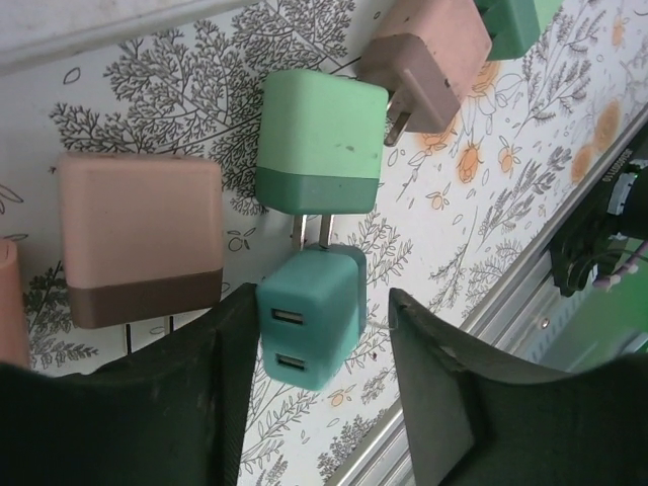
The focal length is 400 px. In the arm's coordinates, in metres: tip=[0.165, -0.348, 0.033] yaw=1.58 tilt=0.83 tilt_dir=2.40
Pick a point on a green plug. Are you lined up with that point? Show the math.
Green plug: pixel (322, 137)
Where the gripper would land if lowered vertically: (323, 293)
Gap right in the image ≈ -0.003 m
Gap up in the image ≈ 0.057 m
Image right, in the arm's axes = (cos(yaw), sin(yaw)) = (cos(1.58), sin(1.58)) = (-0.009, 1.000)
Image up, in the arm's axes = (-sin(yaw), cos(yaw)) = (-1.000, -0.009)
Move = gap right × image right + gap up × image up = -0.003 × (-0.009, 1.000) + 0.057 × (-1.000, -0.009) = (-0.057, -0.004) m
Target = tip + move = (0.165, -0.348) + (-0.057, -0.004) = (0.108, -0.352) m
Length of the move = √((-0.057)² + (-0.004)²) = 0.057 m
Lined up (within 0.02 m)? 0.057 ≥ 0.02, so no
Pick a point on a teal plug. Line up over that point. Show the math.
Teal plug: pixel (309, 319)
Where the gripper would land if lowered vertically: (323, 293)
Gap right in the image ≈ -0.018 m
Gap up in the image ≈ 0.003 m
Image right, in the arm's axes = (cos(yaw), sin(yaw)) = (cos(1.58), sin(1.58)) = (-0.009, 1.000)
Image up, in the arm's axes = (-sin(yaw), cos(yaw)) = (-1.000, -0.009)
Move = gap right × image right + gap up × image up = -0.018 × (-0.009, 1.000) + 0.003 × (-1.000, -0.009) = (-0.003, -0.018) m
Target = tip + move = (0.165, -0.348) + (-0.003, -0.018) = (0.162, -0.366) m
Length of the move = √((-0.003)² + (-0.018)²) = 0.018 m
Already lined up (within 0.02 m)? 0.018 < 0.02, so yes
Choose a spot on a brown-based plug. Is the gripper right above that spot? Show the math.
Brown-based plug: pixel (137, 233)
Where the gripper would land if lowered vertically: (323, 293)
Gap right in the image ≈ -0.062 m
Gap up in the image ≈ 0.035 m
Image right, in the arm's axes = (cos(yaw), sin(yaw)) = (cos(1.58), sin(1.58)) = (-0.009, 1.000)
Image up, in the arm's axes = (-sin(yaw), cos(yaw)) = (-1.000, -0.009)
Move = gap right × image right + gap up × image up = -0.062 × (-0.009, 1.000) + 0.035 × (-1.000, -0.009) = (-0.034, -0.062) m
Target = tip + move = (0.165, -0.348) + (-0.034, -0.062) = (0.131, -0.410) m
Length of the move = √((-0.034)² + (-0.062)²) = 0.071 m
Lined up (within 0.02 m)? 0.071 ≥ 0.02, so no
